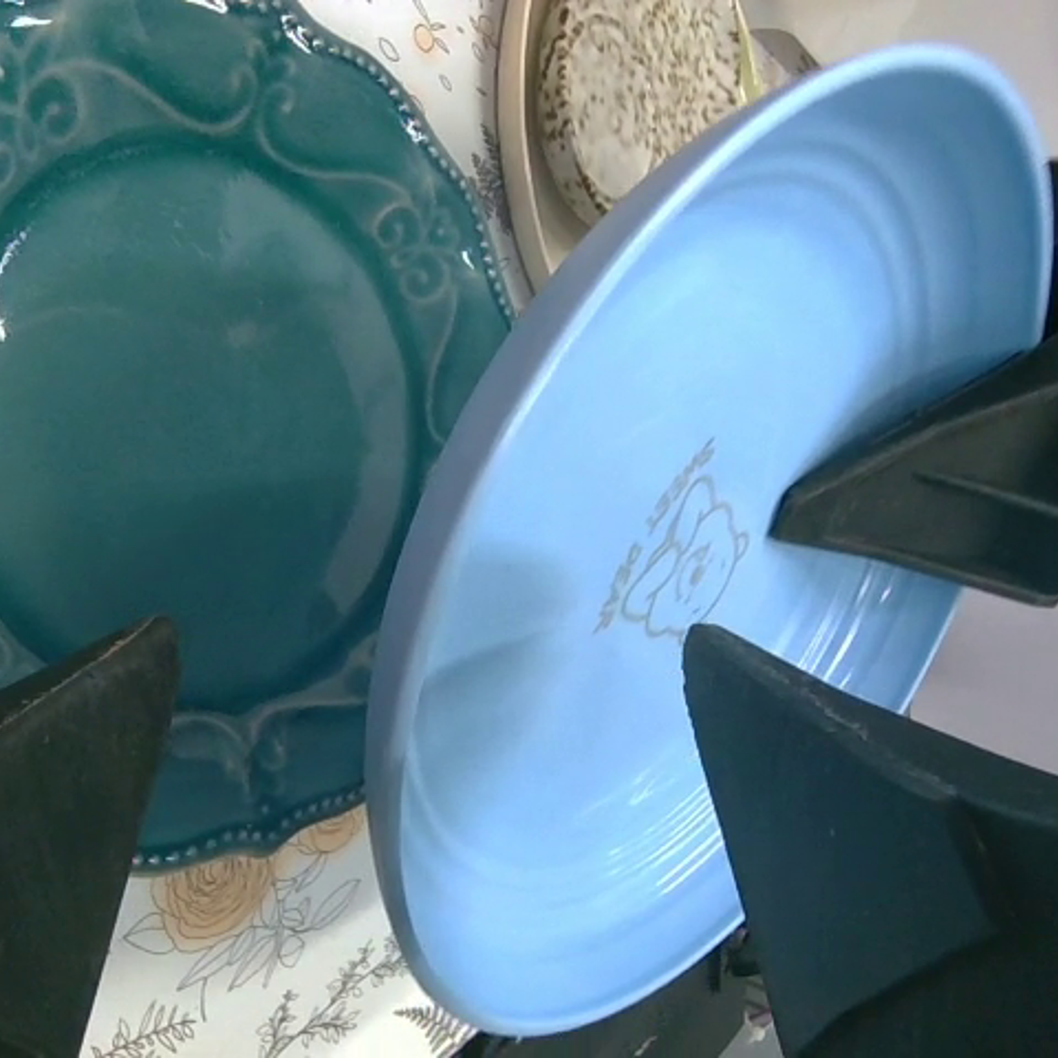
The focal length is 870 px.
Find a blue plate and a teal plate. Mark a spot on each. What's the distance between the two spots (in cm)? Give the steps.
Blue plate: at (838, 254), depth: about 16.7 cm
Teal plate: at (128, 296), depth: about 19.2 cm
Offset in the image plane: about 14.7 cm
Depth offset = 19.2 - 16.7 = 2.5 cm
Total distance = sqrt(offset in the image plane^2 + depth offset^2) = sqrt(14.7^2 + 2.5^2) = 14.9 cm
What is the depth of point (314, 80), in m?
0.208
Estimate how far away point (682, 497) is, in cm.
17.4
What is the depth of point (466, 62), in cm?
28.1
